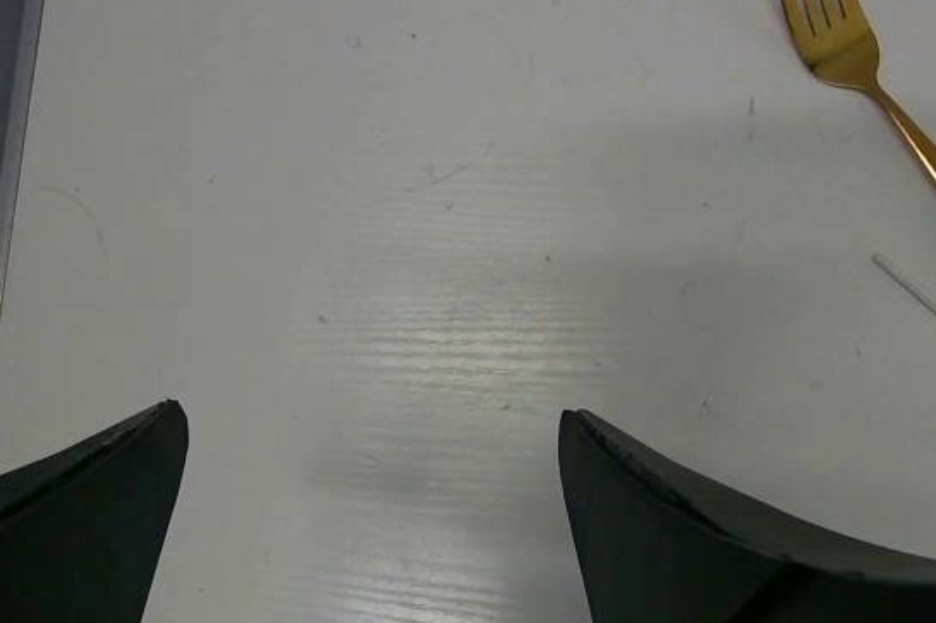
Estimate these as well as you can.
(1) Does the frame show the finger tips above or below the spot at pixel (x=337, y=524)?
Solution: The finger tips appear above the spot at pixel (x=337, y=524) in the frame.
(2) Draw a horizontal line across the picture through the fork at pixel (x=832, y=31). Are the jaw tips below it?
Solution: Yes.
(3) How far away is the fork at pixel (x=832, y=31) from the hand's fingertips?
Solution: Something like 0.214 m.
